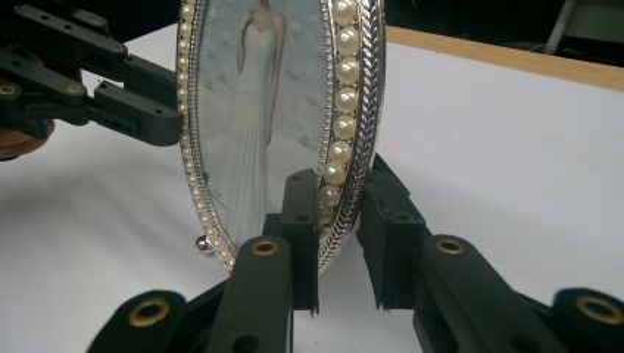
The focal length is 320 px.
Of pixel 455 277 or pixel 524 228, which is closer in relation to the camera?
pixel 455 277

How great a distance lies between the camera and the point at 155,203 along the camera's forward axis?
0.23 metres

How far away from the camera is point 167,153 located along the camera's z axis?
0.27 metres

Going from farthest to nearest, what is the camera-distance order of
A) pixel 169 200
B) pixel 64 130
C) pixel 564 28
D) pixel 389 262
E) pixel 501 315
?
pixel 564 28
pixel 64 130
pixel 169 200
pixel 389 262
pixel 501 315

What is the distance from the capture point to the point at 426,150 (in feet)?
0.80

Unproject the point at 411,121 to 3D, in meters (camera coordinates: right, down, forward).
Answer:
(0.085, -0.047, 0.273)

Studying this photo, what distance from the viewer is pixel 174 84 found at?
0.579ft

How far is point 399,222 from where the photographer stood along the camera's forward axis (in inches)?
2.91

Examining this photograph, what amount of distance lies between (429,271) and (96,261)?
20.5 centimetres

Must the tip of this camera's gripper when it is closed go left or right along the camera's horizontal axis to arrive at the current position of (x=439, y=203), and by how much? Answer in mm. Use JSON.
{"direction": "right", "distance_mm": 74}

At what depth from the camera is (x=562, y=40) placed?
1.31 metres

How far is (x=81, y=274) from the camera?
0.19 metres

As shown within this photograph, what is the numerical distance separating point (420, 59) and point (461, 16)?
1.36 m

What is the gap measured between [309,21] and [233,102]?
7.4 centimetres

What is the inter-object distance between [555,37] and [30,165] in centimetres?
170.5

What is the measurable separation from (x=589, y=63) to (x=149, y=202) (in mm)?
474

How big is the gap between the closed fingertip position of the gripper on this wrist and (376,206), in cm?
3.0

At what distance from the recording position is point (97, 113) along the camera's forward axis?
151 mm

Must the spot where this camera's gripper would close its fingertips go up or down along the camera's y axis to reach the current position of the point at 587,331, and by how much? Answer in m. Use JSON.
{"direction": "down", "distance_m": 0.018}

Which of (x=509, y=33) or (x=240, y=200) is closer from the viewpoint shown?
(x=240, y=200)

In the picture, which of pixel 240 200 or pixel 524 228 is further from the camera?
pixel 524 228

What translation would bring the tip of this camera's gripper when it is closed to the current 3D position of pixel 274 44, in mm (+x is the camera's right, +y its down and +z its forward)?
(-23, -56, 7)

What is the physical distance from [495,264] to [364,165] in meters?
0.13

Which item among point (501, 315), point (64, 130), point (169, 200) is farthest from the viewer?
point (64, 130)

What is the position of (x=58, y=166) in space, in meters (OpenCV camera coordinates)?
(-0.213, -0.008, 0.267)

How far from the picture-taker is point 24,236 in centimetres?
21.5

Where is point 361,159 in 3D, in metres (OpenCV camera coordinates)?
(0.014, -0.005, 0.090)
